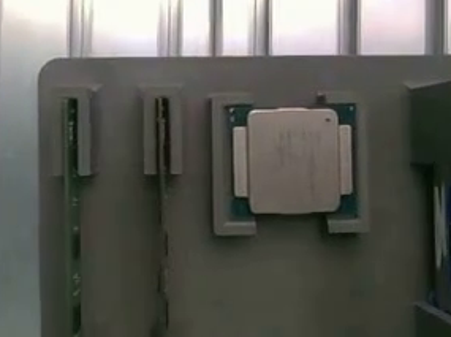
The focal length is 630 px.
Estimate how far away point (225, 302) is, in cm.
26.5
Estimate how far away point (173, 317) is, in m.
0.264
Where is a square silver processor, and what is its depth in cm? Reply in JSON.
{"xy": [291, 140], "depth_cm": 25.5}
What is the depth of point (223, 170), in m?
0.258
